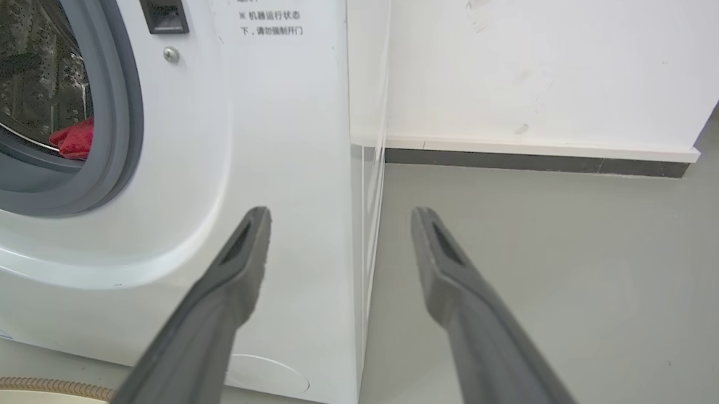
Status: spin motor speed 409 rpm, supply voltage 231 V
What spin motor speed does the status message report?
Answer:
The reported spin motor speed is 409 rpm.
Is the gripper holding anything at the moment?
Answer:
No, nothing
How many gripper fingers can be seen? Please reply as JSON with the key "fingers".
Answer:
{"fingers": 2}
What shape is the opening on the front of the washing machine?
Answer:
The opening is round.
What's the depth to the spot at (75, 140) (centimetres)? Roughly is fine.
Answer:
34 centimetres
